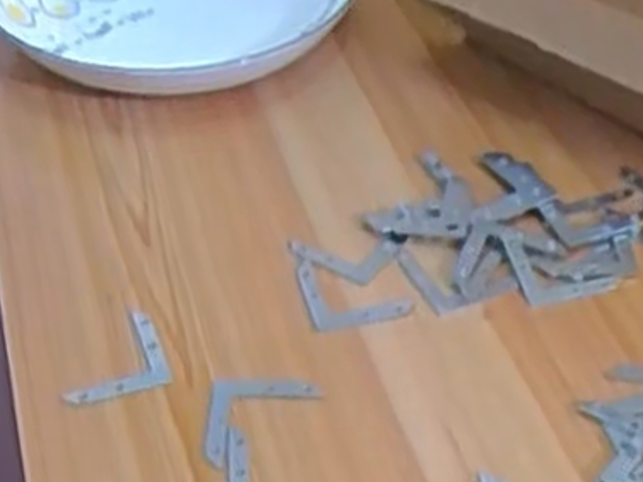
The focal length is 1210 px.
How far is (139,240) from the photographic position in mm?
534

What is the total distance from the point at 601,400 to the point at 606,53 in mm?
172

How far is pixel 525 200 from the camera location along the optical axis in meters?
0.554

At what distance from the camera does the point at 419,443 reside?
446 mm

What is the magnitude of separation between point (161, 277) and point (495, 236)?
0.147 m

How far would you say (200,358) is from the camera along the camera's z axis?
48.0 cm

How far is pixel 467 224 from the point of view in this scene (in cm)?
53.7

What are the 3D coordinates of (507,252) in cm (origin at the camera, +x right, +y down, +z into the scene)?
(8.1, 0.5, 52.8)

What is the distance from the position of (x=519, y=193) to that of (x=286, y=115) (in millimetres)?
126

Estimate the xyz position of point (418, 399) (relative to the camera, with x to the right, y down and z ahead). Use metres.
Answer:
(0.037, 0.061, 0.463)

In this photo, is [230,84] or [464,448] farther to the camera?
[230,84]

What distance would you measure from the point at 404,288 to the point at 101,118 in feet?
0.601

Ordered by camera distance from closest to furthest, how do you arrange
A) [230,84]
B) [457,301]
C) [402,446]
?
[402,446] < [457,301] < [230,84]

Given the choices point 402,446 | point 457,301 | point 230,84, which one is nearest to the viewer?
point 402,446

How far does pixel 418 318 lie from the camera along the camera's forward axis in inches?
19.61

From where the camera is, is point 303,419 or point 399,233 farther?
point 399,233

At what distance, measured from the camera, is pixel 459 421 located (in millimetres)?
456

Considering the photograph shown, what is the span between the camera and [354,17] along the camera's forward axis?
2.170 feet

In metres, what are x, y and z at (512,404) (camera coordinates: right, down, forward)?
(0.074, 0.063, 0.463)

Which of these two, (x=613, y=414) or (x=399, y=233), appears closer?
(x=613, y=414)

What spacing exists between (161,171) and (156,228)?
0.037m

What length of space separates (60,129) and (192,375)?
17.2 centimetres

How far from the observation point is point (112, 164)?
0.572 metres
